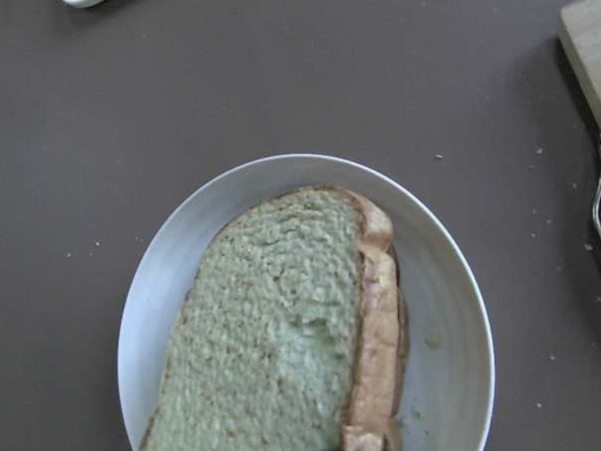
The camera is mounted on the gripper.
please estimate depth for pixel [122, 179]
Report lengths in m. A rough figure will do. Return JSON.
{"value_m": 0.33}
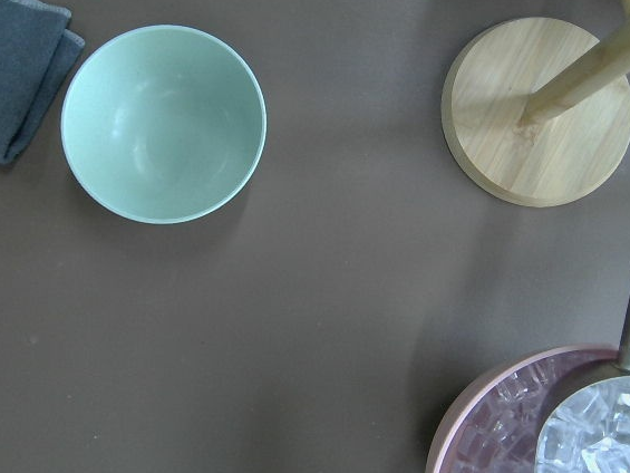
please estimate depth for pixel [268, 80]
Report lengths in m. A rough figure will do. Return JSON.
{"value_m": 0.40}
